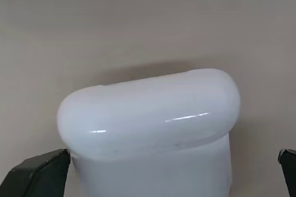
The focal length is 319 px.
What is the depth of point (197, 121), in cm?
8.3
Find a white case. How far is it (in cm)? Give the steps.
Pixel: (151, 147)
Edge pixels: (74, 165), (229, 140)
Size in pixels = √((229 - 74)² + (165 - 140)²) = 157 px
True size ≈ 4.5 cm
Depth = focal length × true size / size in pixels = 319 × 4.5 / 157 = 9.1 cm
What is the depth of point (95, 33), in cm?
10.0
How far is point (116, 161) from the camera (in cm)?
8.8
